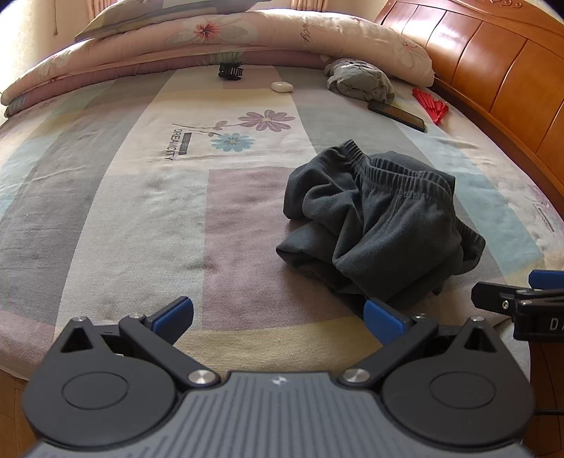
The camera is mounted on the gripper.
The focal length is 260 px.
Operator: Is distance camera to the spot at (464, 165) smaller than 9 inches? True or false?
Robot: False
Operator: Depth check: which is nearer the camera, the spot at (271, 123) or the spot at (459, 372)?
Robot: The spot at (459, 372)
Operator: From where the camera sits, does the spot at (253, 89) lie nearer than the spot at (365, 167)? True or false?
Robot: False
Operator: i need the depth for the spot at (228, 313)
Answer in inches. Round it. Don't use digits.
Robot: Nine inches
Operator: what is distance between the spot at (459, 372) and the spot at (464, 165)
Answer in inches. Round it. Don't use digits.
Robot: Twenty-three inches
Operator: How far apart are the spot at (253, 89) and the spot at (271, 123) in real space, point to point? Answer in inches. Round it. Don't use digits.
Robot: Eight inches
